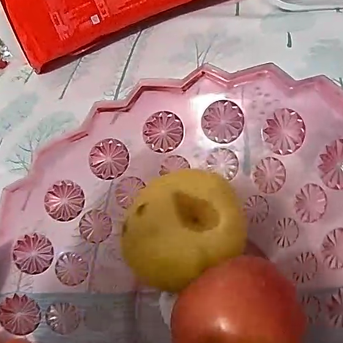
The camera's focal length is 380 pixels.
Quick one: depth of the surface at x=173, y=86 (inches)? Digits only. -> 10.1
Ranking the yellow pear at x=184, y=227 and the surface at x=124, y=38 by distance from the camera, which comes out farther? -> surface at x=124, y=38
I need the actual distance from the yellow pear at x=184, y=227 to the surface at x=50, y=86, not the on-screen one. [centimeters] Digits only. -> 36.5
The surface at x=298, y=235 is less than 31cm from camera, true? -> Yes.
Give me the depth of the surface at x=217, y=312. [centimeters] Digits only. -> 14.7
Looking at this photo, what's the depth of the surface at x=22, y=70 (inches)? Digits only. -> 22.3
